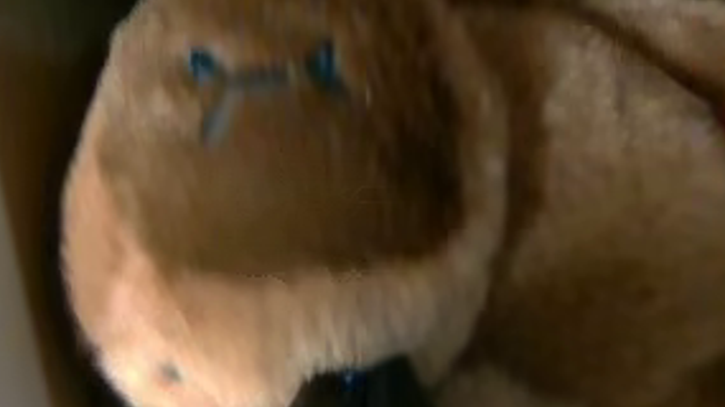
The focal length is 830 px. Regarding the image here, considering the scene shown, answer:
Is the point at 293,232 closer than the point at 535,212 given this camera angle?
Yes

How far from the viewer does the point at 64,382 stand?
0.107 meters

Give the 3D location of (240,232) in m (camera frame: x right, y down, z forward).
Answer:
(-0.014, 0.003, 0.095)

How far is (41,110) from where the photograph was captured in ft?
0.359

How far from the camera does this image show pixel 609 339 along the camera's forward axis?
0.117 meters

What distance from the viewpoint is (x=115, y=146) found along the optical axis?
0.322 feet

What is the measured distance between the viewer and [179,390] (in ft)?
0.324

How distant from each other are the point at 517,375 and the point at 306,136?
4.6 cm

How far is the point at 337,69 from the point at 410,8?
0.013 meters

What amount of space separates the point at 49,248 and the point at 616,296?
7.7cm

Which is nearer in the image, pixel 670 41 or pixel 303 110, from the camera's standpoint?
pixel 303 110

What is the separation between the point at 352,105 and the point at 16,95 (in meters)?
0.044

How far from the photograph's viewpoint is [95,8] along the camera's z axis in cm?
12.8

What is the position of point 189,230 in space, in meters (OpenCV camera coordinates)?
(-0.020, 0.003, 0.095)

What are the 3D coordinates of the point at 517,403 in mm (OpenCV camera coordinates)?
(21, 26, 113)

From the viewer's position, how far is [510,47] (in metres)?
0.118

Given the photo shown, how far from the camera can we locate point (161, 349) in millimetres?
97

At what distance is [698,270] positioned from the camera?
0.390 ft

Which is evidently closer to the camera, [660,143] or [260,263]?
[260,263]

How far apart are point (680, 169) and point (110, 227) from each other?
79mm

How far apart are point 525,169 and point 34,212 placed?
66 millimetres
